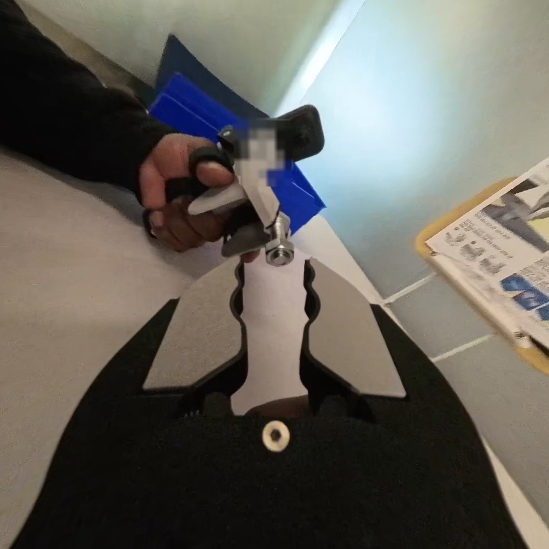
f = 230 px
Q: Work out how far the spot at (137, 181) is from the spot at (189, 151). [mm]
A: 70 mm.
Q: What's the camera depth reading for the spot at (465, 72) in mm?
A: 592 mm.
Q: Distance of the spot at (496, 114) from the lens in mm?
A: 521 mm.
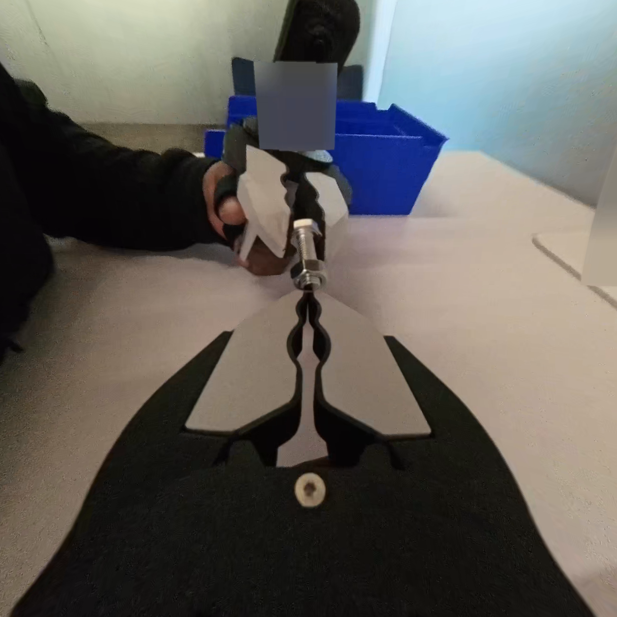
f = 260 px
Q: Work out how far the spot at (536, 417) is from the spot at (541, 456). [mm]
A: 27 mm.
Q: What's the camera depth reading for the spot at (592, 349) in mm?
A: 223 mm.
Q: Distance of the spot at (544, 324) from the lens in mm?
A: 241 mm.
